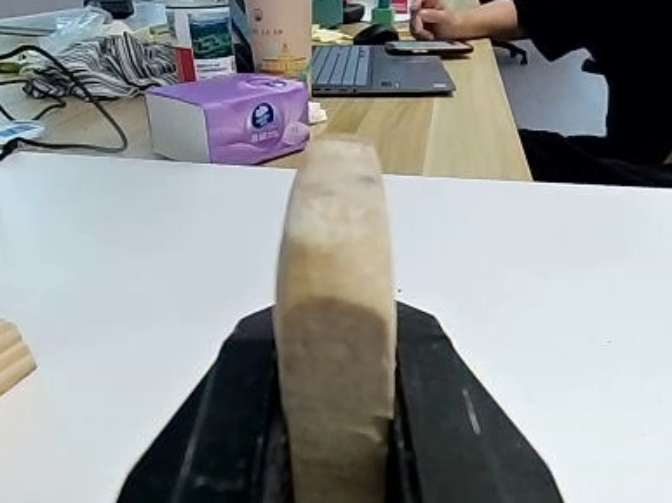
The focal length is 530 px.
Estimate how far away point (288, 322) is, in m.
0.058
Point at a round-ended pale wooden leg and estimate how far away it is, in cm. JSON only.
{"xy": [336, 307], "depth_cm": 5.7}
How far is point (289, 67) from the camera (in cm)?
64.7
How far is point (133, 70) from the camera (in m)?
0.709
